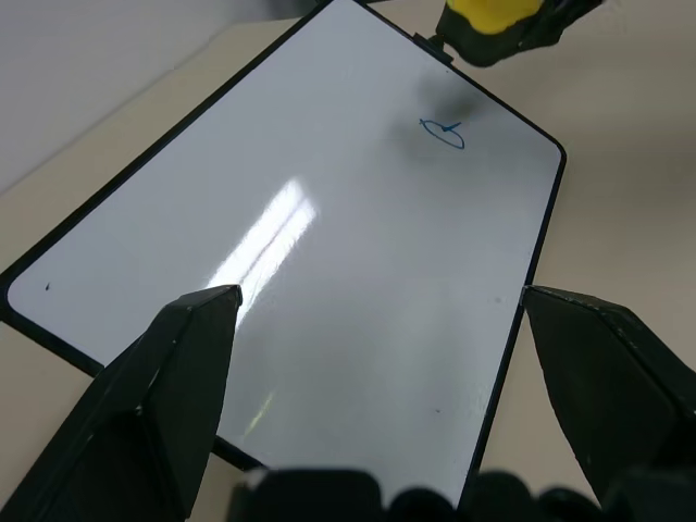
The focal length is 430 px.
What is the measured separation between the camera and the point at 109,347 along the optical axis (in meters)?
0.138

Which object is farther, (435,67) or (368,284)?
(435,67)

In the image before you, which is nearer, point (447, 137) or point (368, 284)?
point (368, 284)

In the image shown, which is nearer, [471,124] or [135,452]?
[135,452]

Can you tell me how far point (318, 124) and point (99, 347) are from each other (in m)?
0.144

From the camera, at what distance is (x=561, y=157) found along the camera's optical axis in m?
0.296

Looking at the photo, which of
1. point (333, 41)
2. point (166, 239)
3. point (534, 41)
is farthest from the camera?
point (333, 41)

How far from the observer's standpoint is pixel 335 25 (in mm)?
261

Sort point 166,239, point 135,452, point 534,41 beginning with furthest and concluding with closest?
point 534,41 > point 166,239 > point 135,452

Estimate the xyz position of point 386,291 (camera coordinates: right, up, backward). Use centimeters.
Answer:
(1.7, -1.3, -19.4)

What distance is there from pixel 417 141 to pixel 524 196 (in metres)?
0.075

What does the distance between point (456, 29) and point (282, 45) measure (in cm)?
9.7

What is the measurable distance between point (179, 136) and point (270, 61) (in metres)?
0.074

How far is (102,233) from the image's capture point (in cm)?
15.5

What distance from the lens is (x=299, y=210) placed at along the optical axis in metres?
0.193

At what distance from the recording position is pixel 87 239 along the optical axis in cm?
15.2

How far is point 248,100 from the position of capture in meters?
0.210

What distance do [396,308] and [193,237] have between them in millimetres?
91

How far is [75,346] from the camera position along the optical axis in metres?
0.135

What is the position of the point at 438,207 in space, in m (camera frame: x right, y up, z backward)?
(0.048, 0.030, -0.229)

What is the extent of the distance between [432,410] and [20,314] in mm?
153

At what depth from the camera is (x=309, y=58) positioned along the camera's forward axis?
240mm

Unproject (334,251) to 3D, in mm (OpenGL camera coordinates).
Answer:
(-6, 5, -192)
